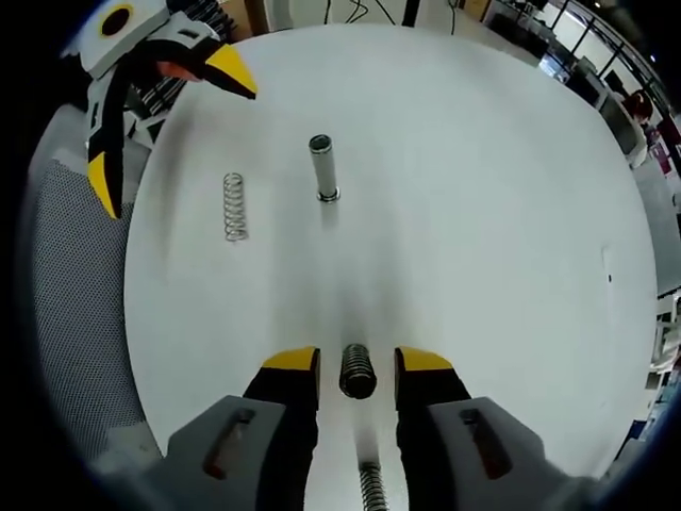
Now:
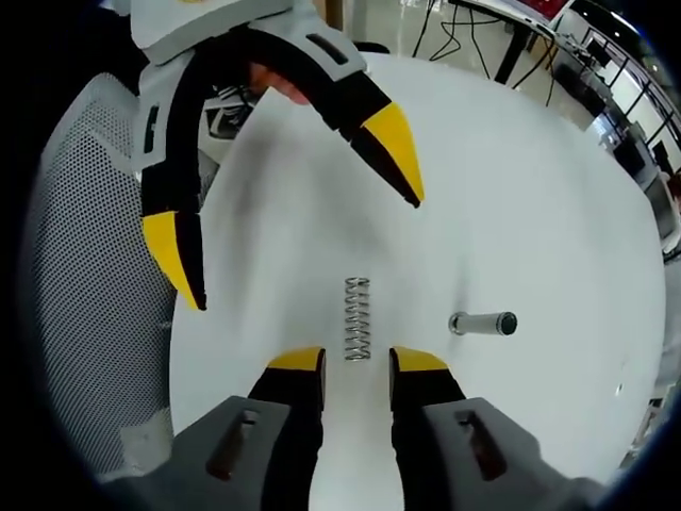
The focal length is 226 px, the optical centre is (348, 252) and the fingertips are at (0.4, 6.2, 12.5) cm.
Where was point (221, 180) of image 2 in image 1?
[152, 163]
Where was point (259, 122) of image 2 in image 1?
[178, 109]
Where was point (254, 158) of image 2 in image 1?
[178, 139]
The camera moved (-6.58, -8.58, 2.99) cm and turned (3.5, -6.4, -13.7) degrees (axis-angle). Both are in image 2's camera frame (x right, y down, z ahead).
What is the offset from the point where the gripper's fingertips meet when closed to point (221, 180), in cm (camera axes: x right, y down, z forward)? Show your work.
Same point in image 1: (152, 163)
Lens distortion: too large to triangulate
Estimated depth ≈ 17.6 cm
Right of the camera ≈ -11.6 cm
Down from the camera ≈ -6.6 cm
From the fingertips = (right, down, depth) − fingertips = (-11.6, -6.6, 17.6) − (0.4, 6.2, 12.5) = (-12.0, -12.8, 5.1) cm
Between the fingers? no
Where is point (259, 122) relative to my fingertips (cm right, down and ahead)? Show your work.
Same point in image 1: (178, 109)
Lens distortion: too large to triangulate
Estimated depth ≈ 19.7 cm
Right of the camera ≈ -9.4 cm
Down from the camera ≈ -13.7 cm
From the fingertips = (right, down, depth) − fingertips = (-9.4, -13.7, 19.7) − (0.4, 6.2, 12.5) = (-9.8, -19.9, 7.2) cm
Between the fingers? no
